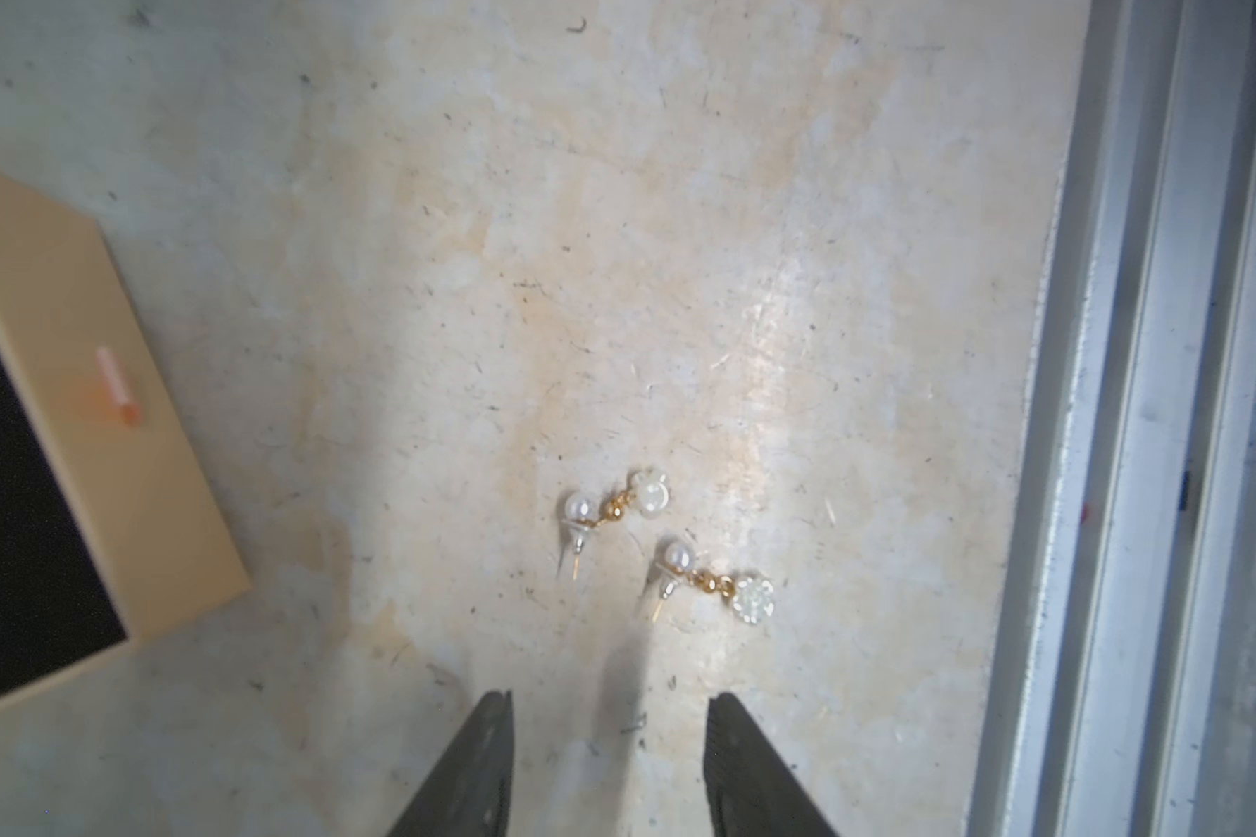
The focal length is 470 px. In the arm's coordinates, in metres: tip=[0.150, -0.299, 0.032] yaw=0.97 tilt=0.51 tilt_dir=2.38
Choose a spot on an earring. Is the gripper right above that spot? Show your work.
Earring: pixel (746, 588)
Going straight down, the gripper lands at: (588, 661)
Offset right in the picture ~ 0.039 m
Offset up in the picture ~ 0.017 m
Picture right, in the arm's axes = (cos(yaw), sin(yaw)) = (cos(0.97), sin(0.97)) = (0.565, 0.825)
Picture up, in the arm's axes = (-sin(yaw), cos(yaw)) = (-0.825, 0.565)
Move = offset right * picture right + offset up * picture up = 0.039 * (0.565, 0.825) + 0.017 * (-0.825, 0.565) = (0.008, 0.042) m
New position = tip + move = (0.150, -0.299) + (0.008, 0.042) = (0.158, -0.257) m
Length of the move = sqrt(0.008**2 + 0.042**2) = 0.043 m
Lined up (within 0.02 m)? 0.043 >= 0.02, so no
